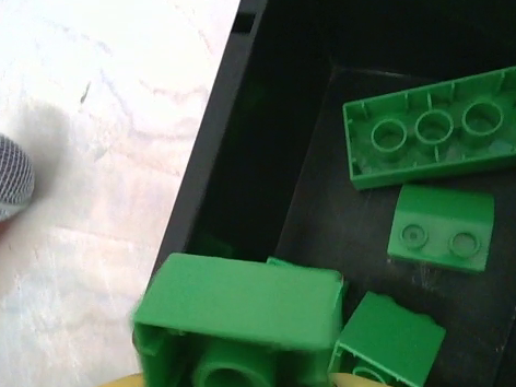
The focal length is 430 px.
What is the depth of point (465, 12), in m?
0.135
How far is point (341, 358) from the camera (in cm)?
16.2
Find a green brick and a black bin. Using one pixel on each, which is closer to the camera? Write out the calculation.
Green brick: pixel (237, 337), depth ≈ 6.8 cm
Black bin: pixel (218, 135), depth ≈ 13.3 cm
Compare the depths: 6.8 < 13.3
Answer: green brick
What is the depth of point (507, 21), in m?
0.132
